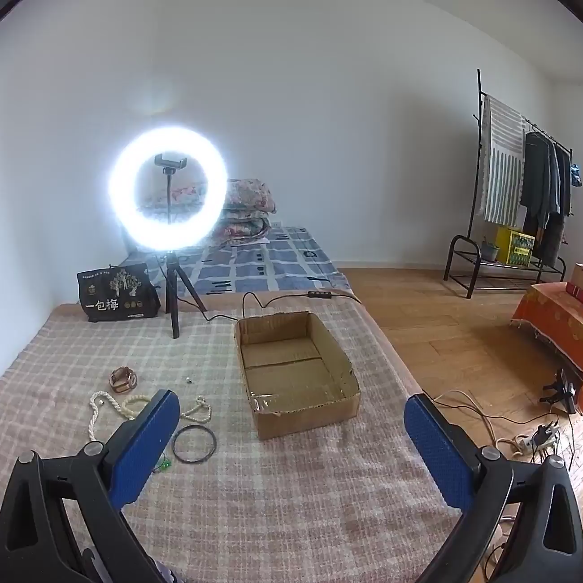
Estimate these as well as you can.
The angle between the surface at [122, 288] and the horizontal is 78°.
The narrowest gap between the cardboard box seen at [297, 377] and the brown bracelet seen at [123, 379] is 212 millimetres.
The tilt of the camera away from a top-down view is 66°.
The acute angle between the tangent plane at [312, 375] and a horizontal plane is 1°.
